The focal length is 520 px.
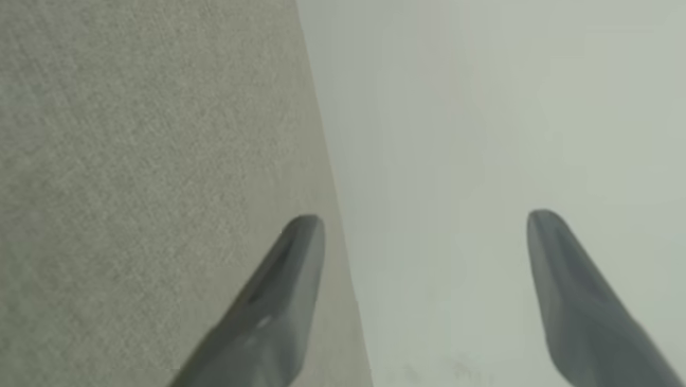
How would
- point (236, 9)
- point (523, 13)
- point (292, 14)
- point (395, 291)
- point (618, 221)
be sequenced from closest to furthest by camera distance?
1. point (236, 9)
2. point (292, 14)
3. point (523, 13)
4. point (618, 221)
5. point (395, 291)

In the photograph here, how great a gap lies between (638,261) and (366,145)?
0.438 m

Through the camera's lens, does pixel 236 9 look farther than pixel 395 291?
No

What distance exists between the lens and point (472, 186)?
0.701 metres

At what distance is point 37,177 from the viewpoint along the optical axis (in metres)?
0.168

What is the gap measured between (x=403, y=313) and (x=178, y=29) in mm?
718

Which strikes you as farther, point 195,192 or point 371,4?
point 371,4

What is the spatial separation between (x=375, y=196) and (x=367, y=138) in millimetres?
95

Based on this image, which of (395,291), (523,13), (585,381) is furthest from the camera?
(395,291)

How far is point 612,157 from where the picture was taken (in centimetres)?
62.7

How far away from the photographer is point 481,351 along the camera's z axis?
892mm

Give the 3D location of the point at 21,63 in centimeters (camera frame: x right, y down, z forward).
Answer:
(-8.9, -3.6, 16.2)

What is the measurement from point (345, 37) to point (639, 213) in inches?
18.16

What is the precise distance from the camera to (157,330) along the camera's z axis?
0.717 feet

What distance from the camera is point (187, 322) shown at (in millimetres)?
236

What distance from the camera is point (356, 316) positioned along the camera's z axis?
50.6 cm

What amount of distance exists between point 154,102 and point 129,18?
31 mm

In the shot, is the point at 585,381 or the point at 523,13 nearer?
the point at 585,381

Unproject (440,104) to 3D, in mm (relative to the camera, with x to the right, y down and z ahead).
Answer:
(122, -112, 644)

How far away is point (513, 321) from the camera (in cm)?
83.3

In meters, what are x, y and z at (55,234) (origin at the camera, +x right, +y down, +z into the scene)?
(-0.086, 0.012, 0.175)

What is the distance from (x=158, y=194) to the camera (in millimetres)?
218

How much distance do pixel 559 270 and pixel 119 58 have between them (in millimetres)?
171
